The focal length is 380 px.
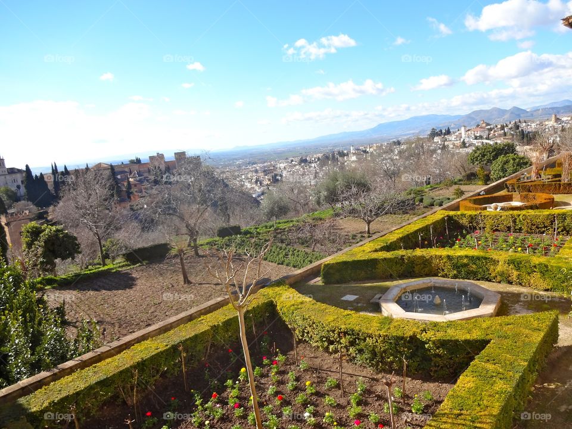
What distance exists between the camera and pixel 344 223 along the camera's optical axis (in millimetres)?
21453

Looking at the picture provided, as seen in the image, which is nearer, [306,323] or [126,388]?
[126,388]

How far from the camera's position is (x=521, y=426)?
15.8ft

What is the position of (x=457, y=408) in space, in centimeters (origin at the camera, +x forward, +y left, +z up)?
(438, -200, -226)

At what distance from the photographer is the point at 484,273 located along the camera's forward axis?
9.99m

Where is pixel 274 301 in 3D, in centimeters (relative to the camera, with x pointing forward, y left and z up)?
(855, 25, -198)

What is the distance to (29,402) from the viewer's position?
5.45 meters

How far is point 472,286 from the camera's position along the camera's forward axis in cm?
878

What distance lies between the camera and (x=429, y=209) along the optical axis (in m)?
23.2

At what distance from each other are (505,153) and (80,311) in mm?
33506

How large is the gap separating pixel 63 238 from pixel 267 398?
1565cm

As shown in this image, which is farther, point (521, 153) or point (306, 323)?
point (521, 153)

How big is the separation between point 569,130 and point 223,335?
4044 centimetres

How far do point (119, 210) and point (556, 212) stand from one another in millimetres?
31331

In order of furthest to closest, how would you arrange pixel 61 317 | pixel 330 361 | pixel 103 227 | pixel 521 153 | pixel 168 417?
1. pixel 521 153
2. pixel 103 227
3. pixel 61 317
4. pixel 330 361
5. pixel 168 417

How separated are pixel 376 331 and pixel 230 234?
1700 cm

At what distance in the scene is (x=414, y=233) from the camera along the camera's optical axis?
43.7 feet

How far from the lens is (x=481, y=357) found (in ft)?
17.7

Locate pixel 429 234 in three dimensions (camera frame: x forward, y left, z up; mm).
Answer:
(14008, -5357, -743)

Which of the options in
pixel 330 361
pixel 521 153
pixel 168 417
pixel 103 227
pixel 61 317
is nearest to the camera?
pixel 168 417

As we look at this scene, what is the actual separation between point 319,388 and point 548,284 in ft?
21.2

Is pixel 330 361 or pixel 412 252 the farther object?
pixel 412 252

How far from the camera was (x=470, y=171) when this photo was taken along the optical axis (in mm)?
34625
